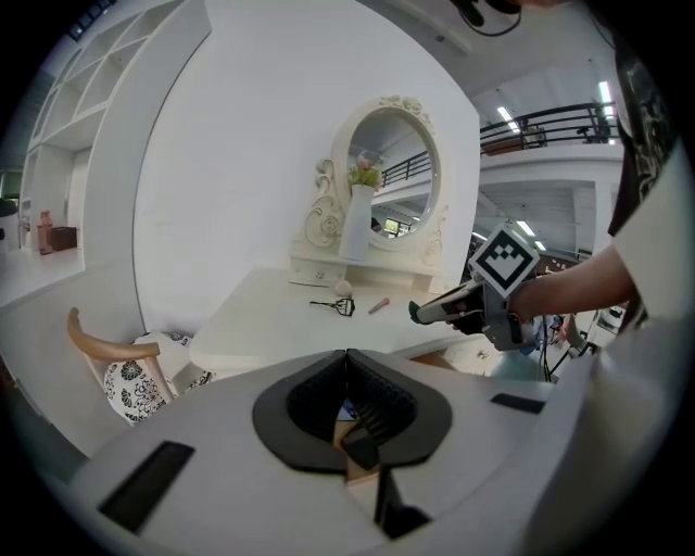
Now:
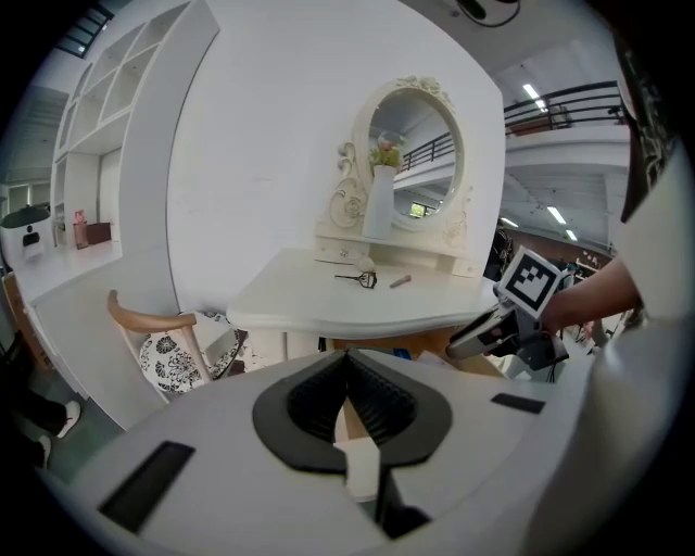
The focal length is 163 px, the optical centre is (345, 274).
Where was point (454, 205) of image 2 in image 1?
[430, 224]
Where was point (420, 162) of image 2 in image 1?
[395, 180]
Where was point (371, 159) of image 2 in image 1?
[350, 177]
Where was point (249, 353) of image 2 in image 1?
hidden
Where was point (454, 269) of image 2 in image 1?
[430, 288]
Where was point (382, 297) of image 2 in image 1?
[360, 324]
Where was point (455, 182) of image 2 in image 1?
[431, 202]
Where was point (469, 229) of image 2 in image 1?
[444, 247]
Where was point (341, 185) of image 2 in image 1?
[318, 203]
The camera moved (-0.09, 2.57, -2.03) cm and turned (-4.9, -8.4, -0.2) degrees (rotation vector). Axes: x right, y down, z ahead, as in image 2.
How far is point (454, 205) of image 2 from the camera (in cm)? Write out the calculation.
Match in image 1: (430, 224)
Lens distortion: too large to triangulate
Depth by eye ~ 63.0 cm
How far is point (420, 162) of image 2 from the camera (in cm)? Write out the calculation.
Match in image 1: (395, 180)
Lens distortion: too large to triangulate
Depth by eye ~ 59.9 cm
